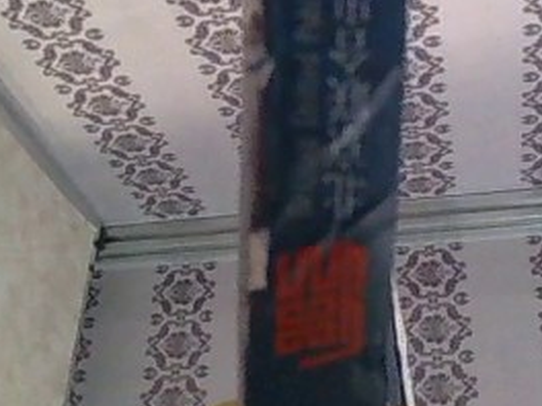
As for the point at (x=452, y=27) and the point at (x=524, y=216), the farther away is the point at (x=524, y=216).
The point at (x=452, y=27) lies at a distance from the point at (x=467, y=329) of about 312 millimetres.
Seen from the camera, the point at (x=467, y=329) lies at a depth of 791 millimetres.
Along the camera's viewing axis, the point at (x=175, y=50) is 666 millimetres out.
